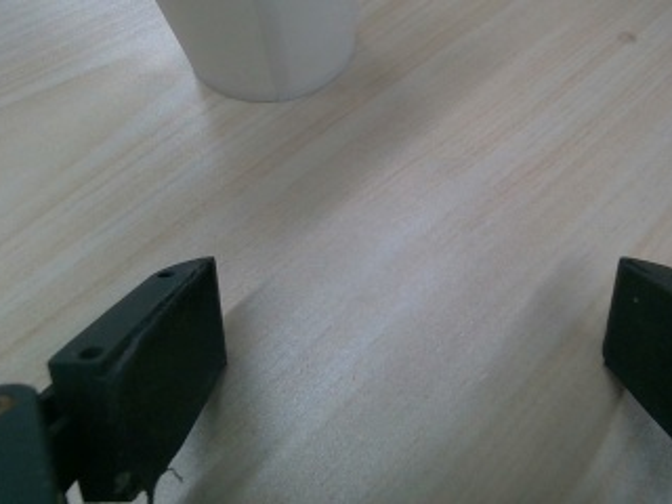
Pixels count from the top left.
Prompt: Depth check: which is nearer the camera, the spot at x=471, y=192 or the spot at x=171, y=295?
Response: the spot at x=171, y=295

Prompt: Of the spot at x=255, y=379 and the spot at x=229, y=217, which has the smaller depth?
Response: the spot at x=255, y=379

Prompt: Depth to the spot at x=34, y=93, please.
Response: 149 mm

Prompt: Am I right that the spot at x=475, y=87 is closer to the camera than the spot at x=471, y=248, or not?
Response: nope

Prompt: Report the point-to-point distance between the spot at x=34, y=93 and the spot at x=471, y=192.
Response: 138 mm

